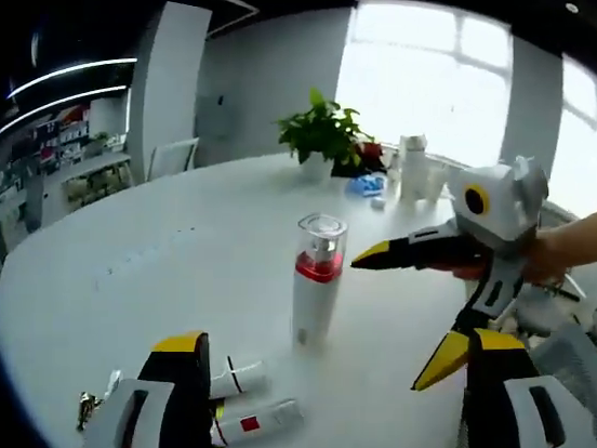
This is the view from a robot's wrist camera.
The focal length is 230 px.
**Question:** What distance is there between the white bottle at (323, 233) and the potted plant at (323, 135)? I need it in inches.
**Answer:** 30.0

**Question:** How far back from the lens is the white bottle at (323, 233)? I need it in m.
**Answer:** 0.193

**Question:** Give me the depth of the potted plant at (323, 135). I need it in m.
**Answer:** 0.844

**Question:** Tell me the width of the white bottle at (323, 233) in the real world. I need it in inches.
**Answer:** 1.6

